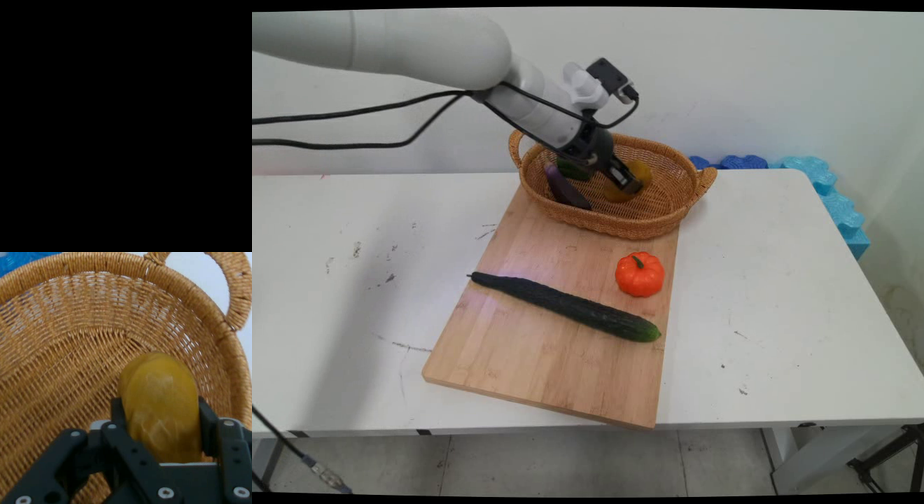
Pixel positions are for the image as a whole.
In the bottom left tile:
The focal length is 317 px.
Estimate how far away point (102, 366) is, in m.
0.33
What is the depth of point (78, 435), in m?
0.14
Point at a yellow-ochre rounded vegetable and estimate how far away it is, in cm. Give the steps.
Pixel: (163, 406)
Endpoints: (125, 413), (198, 404)
Size in the image = √((198 - 125)² + (413 - 404)²) = 74 px
Actual size ≈ 4.0 cm
Distance from the camera = focal length × actual size / size in the image = 317 × 4.0 / 74 = 17.1 cm
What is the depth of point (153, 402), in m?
0.16
